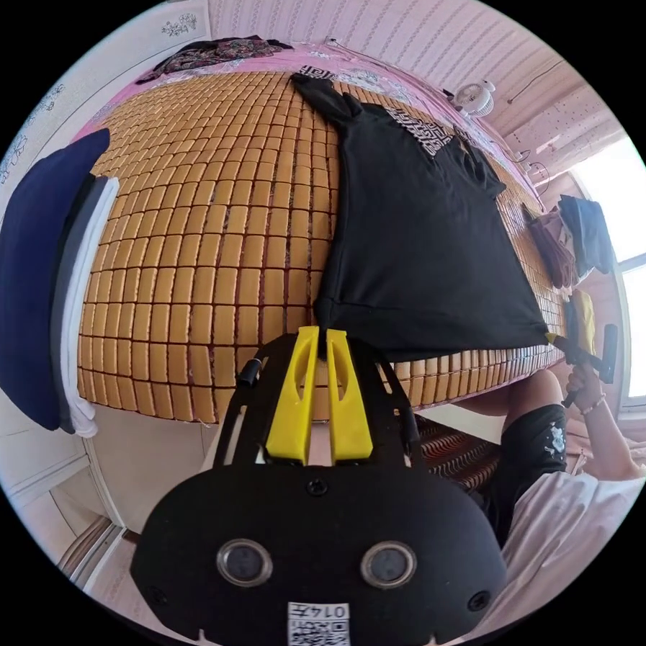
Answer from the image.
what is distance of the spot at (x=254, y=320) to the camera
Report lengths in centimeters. 18.1 centimeters or so.
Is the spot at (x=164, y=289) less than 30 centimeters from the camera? Yep
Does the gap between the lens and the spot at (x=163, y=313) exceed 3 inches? Yep
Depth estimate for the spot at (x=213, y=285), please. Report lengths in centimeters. The camera is 17.6 centimeters from the spot at (x=213, y=285).
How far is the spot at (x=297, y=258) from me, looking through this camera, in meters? Depth: 0.199 meters.
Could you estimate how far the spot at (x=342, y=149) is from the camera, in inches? Around 9.3 inches.
